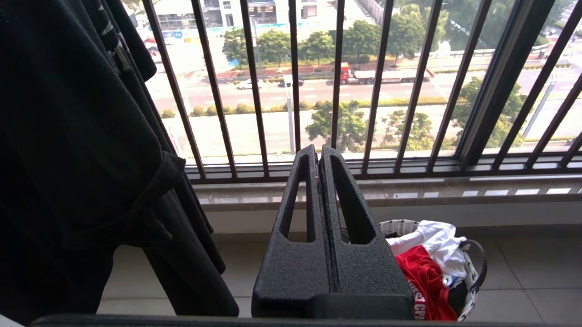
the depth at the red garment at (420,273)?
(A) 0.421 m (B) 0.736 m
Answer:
(B)
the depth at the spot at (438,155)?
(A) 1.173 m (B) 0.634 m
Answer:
(A)
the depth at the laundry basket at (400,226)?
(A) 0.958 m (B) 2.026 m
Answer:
(A)
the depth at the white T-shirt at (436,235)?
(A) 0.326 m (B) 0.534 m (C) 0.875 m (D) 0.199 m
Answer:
(C)
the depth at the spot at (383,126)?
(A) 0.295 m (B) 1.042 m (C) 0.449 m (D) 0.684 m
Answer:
(B)
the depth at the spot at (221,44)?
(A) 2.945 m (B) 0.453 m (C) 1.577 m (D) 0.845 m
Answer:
(D)
